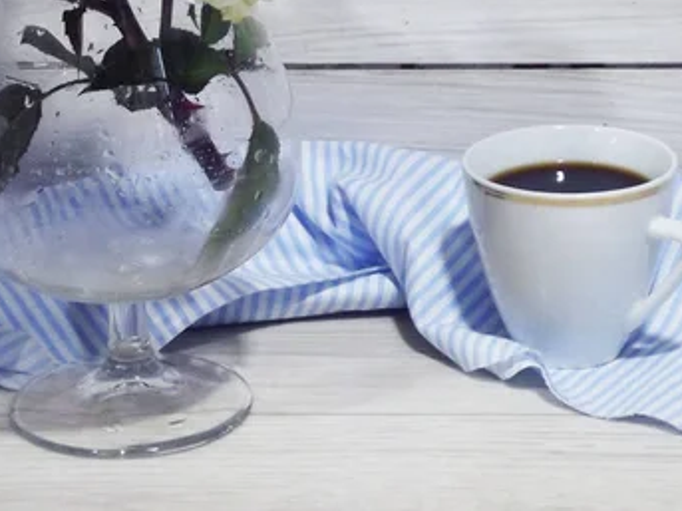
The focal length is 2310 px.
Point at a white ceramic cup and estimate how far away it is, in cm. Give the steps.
Pixel: (575, 239)
Opposite edges: (549, 126), (603, 362)
Apparent size = √((603 − 549)² + (362 − 126)²) = 242 px
Physical size ≈ 8.2 cm
Depth = focal length × physical size / apparent size = 2310 × 8.2 / 242 = 78.3 cm
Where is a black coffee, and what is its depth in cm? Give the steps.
Pixel: (569, 177)
Opposite edges: (492, 177), (645, 177)
Apparent size = 645 − 492 = 153 px
Physical size ≈ 5.4 cm
Depth = focal length × physical size / apparent size = 2310 × 5.4 / 153 = 81.5 cm
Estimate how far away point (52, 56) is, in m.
0.725
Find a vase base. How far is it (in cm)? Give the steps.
Pixel: (132, 406)
Opposite edges: (10, 416), (251, 398)
Apparent size = √((251 − 10)² + (416 − 398)²) = 242 px
Physical size ≈ 8.1 cm
Depth = focal length × physical size / apparent size = 2310 × 8.1 / 242 = 77.3 cm
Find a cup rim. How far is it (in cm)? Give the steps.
Pixel: (573, 197)
Opposite edges: (462, 166), (677, 170)
Apparent size = √((677 − 462)² + (170 − 166)²) = 215 px
Physical size ≈ 7.1 cm
Depth = focal length × physical size / apparent size = 2310 × 7.1 / 215 = 76.3 cm
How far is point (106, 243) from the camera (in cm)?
74.4
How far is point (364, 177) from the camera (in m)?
0.876
